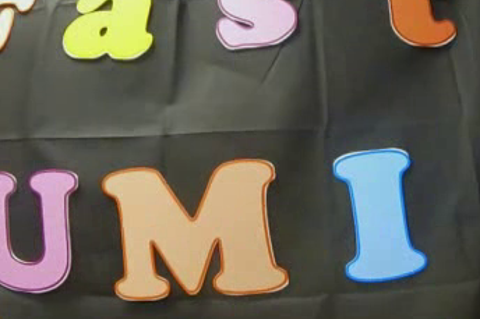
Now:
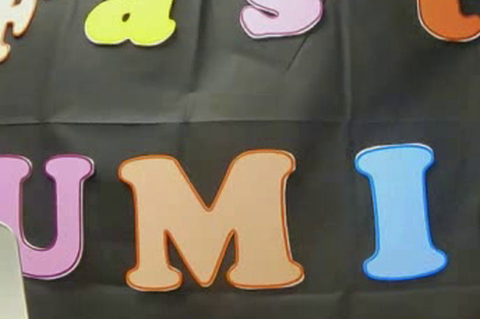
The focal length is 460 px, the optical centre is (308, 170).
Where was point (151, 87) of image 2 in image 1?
[131, 100]
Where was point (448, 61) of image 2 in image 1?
[421, 67]
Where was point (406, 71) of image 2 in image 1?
[381, 78]
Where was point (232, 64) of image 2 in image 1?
[209, 76]
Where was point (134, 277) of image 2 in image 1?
[123, 288]
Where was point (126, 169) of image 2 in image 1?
[110, 182]
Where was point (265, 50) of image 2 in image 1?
[242, 61]
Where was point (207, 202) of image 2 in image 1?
[190, 212]
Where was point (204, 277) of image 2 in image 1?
[191, 285]
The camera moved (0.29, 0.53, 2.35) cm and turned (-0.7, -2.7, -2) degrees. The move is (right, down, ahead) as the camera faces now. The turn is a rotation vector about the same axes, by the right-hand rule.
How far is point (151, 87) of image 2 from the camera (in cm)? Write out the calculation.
In image 1: (131, 100)
Lens distortion: too large to triangulate
Depth by eye ≈ 102.4 cm
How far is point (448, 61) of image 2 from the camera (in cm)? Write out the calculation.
In image 1: (421, 67)
Lens distortion: too large to triangulate
Depth by eye ≈ 106.0 cm
